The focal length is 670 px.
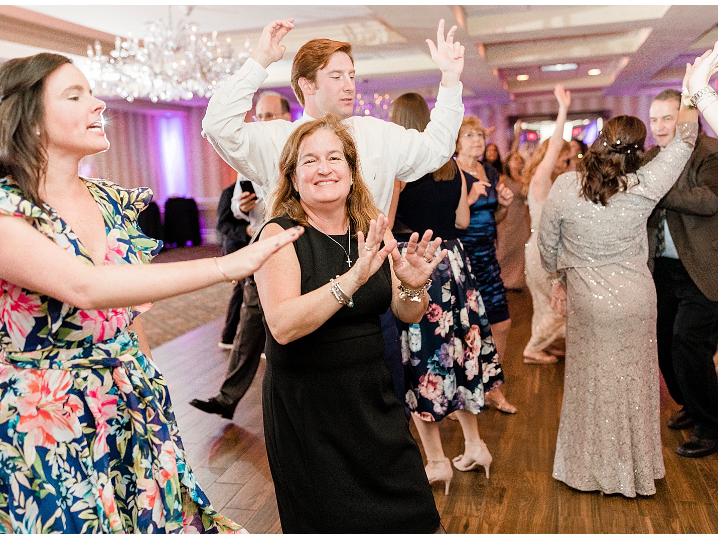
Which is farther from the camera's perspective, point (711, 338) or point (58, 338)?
point (711, 338)

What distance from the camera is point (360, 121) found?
2350 mm

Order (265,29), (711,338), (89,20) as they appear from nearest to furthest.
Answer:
(265,29) → (711,338) → (89,20)

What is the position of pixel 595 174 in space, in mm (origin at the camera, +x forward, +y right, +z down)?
(2604, 910, -366)

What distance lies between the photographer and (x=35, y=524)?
1.27 m

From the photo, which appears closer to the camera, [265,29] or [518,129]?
[265,29]

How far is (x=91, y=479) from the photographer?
4.27 ft

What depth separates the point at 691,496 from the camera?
106 inches

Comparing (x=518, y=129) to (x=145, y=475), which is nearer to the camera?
(x=145, y=475)

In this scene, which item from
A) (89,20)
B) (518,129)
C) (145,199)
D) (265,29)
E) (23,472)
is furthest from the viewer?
(518,129)

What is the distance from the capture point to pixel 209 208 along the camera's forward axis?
15386 millimetres

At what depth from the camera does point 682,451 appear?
3.10 m

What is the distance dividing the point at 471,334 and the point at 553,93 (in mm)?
12919

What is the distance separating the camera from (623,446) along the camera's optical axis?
2692 mm

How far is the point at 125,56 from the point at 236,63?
1181 millimetres

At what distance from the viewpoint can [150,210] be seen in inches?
503

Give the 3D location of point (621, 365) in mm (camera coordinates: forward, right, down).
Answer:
(2690, 1041, 382)

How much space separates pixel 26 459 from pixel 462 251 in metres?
2.09

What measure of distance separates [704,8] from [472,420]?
4771 mm

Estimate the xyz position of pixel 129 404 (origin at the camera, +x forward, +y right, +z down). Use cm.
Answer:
(136, -47, 27)

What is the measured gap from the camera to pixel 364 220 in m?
1.88

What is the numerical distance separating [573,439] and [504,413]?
3.23ft

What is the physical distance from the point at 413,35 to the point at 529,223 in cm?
240
